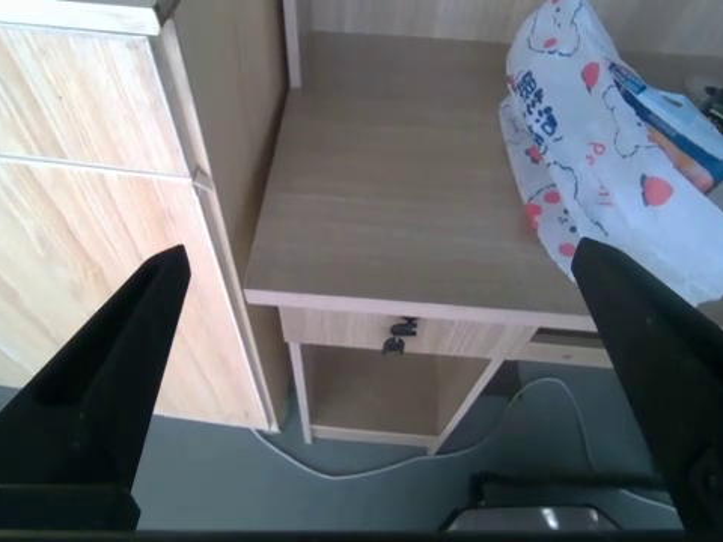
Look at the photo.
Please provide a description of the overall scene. The view looks down between two black gripper fingers at a wood-toned desk standing beside a paler wooden cabinet. A white bag with red and blue printed designs lies on the right side of the desk. Below, a pale cable runs across the grey floor.
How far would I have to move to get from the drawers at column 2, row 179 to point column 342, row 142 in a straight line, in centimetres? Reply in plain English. About 36.8 centimeters apart.
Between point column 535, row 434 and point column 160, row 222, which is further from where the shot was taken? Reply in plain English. It would be point column 535, row 434.
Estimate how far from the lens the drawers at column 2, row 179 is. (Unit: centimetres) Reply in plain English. The camera is 44.7 centimeters from the drawers at column 2, row 179.
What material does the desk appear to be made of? Wood or wood-effect board
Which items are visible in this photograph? A desk with a drawer and an open compartment, a neighbouring cabinet, a patterned white bag, a blue and white package, a pale cable and two black gripper fingers are visible.
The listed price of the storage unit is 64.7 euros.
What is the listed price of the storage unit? 64.7 euros
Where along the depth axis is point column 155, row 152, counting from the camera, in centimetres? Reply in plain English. It's 40.2 centimeters away.
